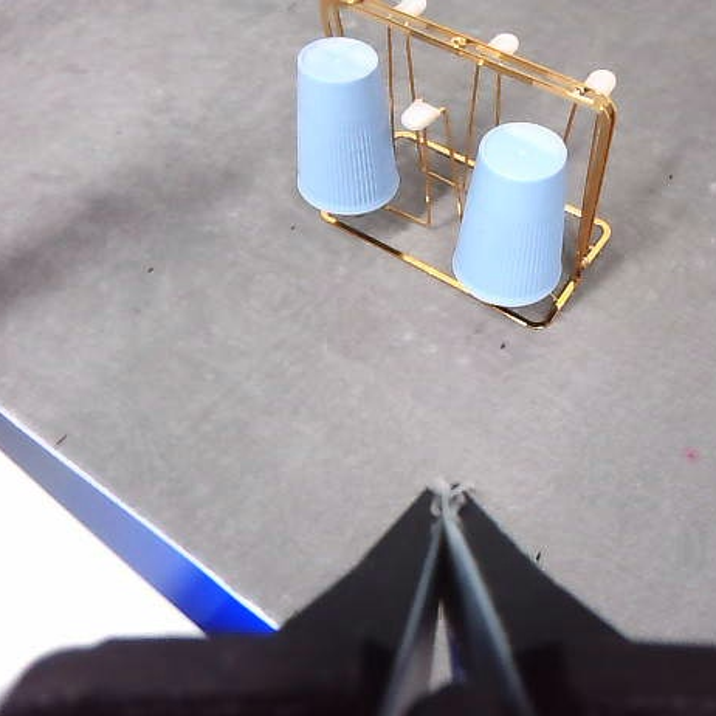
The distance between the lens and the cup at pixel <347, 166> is 20 inches.
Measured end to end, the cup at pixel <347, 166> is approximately 5 inches.
